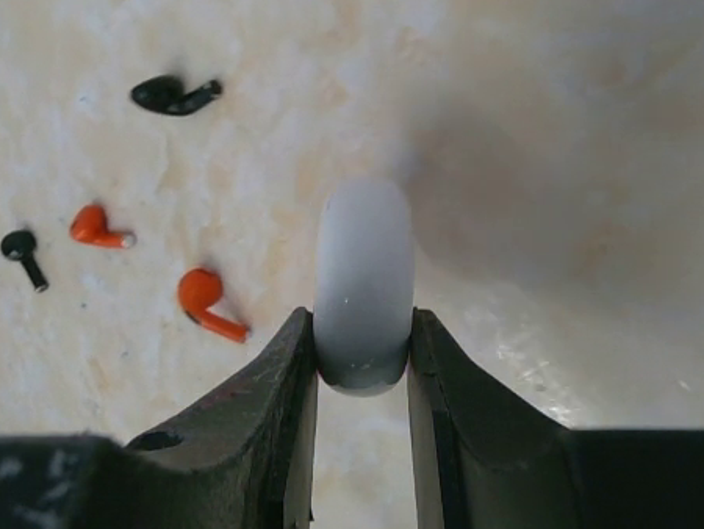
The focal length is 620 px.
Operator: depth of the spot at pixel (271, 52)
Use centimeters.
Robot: Approx. 18.2 cm
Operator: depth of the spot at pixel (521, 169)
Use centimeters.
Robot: Approx. 14.5 cm
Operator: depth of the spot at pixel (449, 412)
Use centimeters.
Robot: Approx. 8.5 cm
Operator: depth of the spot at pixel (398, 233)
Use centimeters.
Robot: Approx. 12.1 cm
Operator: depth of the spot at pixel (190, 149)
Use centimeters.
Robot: Approx. 21.9 cm
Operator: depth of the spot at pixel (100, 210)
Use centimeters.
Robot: Approx. 26.4 cm
